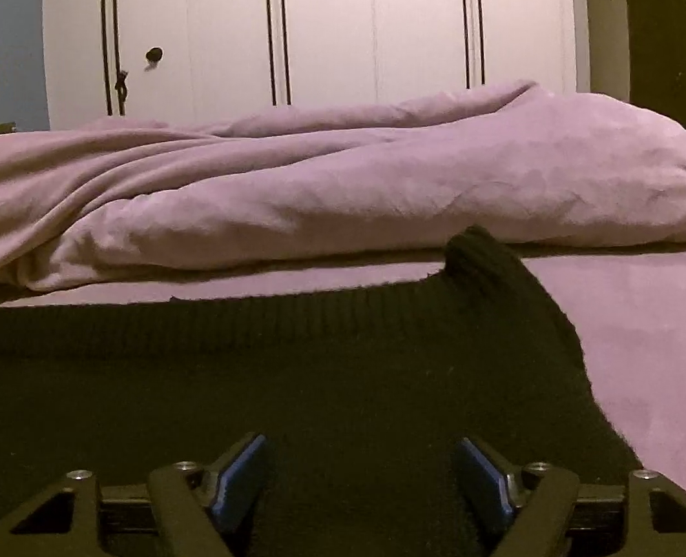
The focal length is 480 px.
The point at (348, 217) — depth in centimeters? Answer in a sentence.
The point at (348, 217) sits about 43.6cm away.
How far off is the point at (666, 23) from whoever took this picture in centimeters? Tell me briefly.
Estimated at 236.6cm.
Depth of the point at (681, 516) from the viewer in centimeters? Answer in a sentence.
It's about 6.2cm away.
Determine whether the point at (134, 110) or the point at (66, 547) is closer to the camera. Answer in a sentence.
It's the point at (66, 547).
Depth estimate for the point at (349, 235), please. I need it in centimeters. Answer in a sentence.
That's 44.3cm.
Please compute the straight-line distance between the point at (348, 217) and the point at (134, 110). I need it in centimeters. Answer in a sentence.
The distance is about 194.9cm.
